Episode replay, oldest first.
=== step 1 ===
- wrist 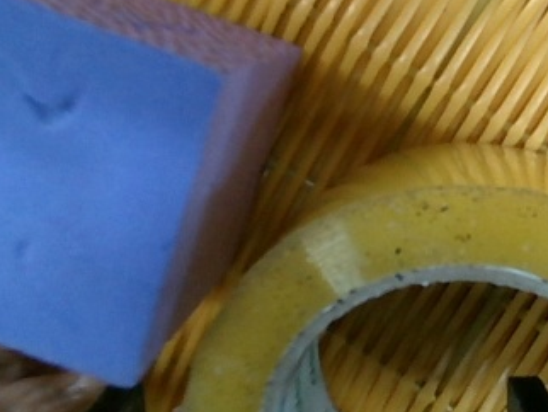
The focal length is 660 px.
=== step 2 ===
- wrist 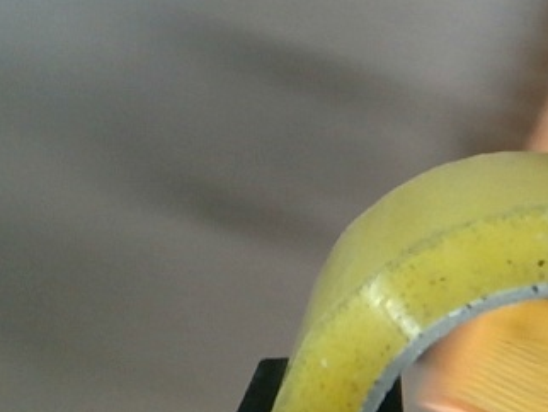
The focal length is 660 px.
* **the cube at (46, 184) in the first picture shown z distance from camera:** 12 centimetres.
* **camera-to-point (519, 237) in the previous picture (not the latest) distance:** 11 centimetres.
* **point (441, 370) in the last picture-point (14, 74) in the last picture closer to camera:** Point (441, 370) in the last picture.
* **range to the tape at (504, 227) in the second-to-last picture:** 11 centimetres.
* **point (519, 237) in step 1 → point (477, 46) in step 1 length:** 6 centimetres.
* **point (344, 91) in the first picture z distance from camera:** 16 centimetres.
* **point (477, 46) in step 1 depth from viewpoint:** 15 centimetres.
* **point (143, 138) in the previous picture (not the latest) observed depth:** 11 centimetres.
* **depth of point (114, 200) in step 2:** 42 centimetres.
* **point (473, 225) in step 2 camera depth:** 11 centimetres.
